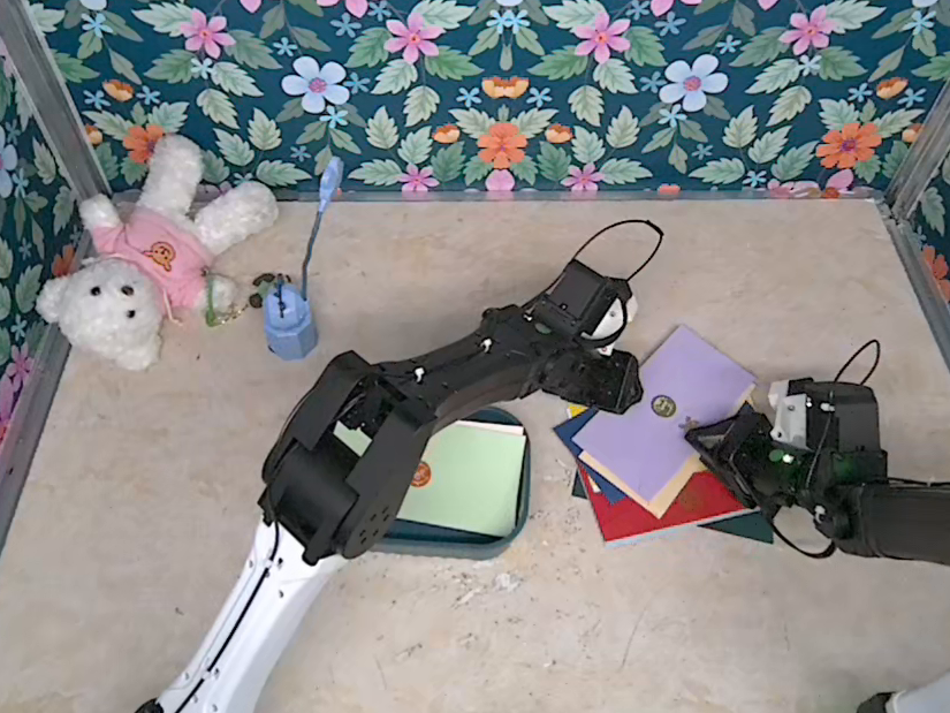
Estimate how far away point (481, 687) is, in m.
0.818
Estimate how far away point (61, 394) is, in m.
1.031
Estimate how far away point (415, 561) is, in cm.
89.2
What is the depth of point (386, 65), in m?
1.099
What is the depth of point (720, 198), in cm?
125.1
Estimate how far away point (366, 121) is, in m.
1.167
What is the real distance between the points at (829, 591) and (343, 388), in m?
0.585
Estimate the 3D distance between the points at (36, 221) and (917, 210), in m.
1.242
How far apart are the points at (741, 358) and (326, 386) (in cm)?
61.2
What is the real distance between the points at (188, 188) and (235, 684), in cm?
67.1
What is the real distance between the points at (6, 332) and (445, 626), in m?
0.654
